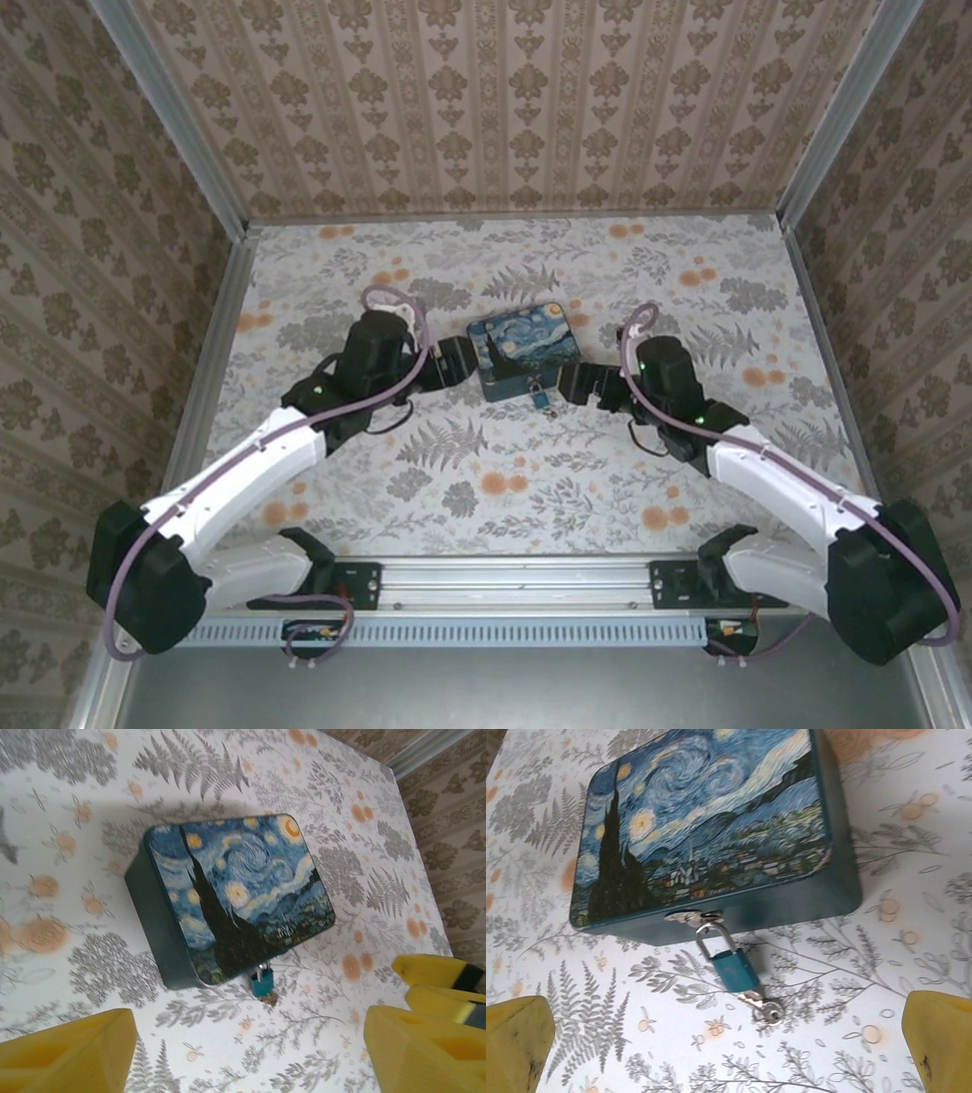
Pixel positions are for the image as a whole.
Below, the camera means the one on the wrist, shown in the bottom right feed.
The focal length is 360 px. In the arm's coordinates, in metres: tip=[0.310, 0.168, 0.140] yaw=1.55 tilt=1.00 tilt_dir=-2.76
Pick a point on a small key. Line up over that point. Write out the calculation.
Small key: pixel (763, 1008)
Where the gripper would land: (849, 1025)
Offset right in the image ≈ -0.050 m
Offset up in the image ≈ 0.012 m
Image right, in the arm's axes = (cos(yaw), sin(yaw)) = (cos(1.55), sin(1.55)) = (0.021, 1.000)
Image up, in the arm's axes = (-sin(yaw), cos(yaw)) = (-1.000, 0.021)
Move = offset right · image right + offset up · image up = -0.050 · (0.021, 1.000) + 0.012 · (-1.000, 0.021) = (-0.013, -0.050) m
New position = tip + move = (0.310, 0.168) + (-0.013, -0.050) = (0.297, 0.118) m
Length of the move = √((-0.013)² + (-0.050)²) = 0.052 m
Lined up already (within 0.02 m)? 0.052 ≥ 0.02, so no
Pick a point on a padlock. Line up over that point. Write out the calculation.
Padlock: pixel (728, 966)
Where the gripper would land: (849, 1025)
Offset right in the image ≈ -0.060 m
Offset up in the image ≈ 0.035 m
Image right, in the arm's axes = (cos(yaw), sin(yaw)) = (cos(1.55), sin(1.55)) = (0.021, 1.000)
Image up, in the arm's axes = (-sin(yaw), cos(yaw)) = (-1.000, 0.021)
Move = offset right · image right + offset up · image up = -0.060 · (0.021, 1.000) + 0.035 · (-1.000, 0.021) = (-0.036, -0.059) m
New position = tip + move = (0.310, 0.168) + (-0.036, -0.059) = (0.274, 0.109) m
Length of the move = √((-0.036)² + (-0.059)²) = 0.069 m
Lined up already (within 0.02 m)? 0.069 ≥ 0.02, so no
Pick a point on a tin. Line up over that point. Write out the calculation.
Tin: pixel (702, 812)
Where the gripper would land: (849, 1025)
Offset right in the image ≈ -0.042 m
Offset up in the image ≈ 0.108 m
Image right, in the arm's axes = (cos(yaw), sin(yaw)) = (cos(1.55), sin(1.55)) = (0.021, 1.000)
Image up, in the arm's axes = (-sin(yaw), cos(yaw)) = (-1.000, 0.021)
Move = offset right · image right + offset up · image up = -0.042 · (0.021, 1.000) + 0.108 · (-1.000, 0.021) = (-0.109, -0.040) m
New position = tip + move = (0.310, 0.168) + (-0.109, -0.040) = (0.201, 0.128) m
Length of the move = √((-0.109)² + (-0.040)²) = 0.116 m
Lined up already (within 0.02 m)? 0.116 ≥ 0.02, so no
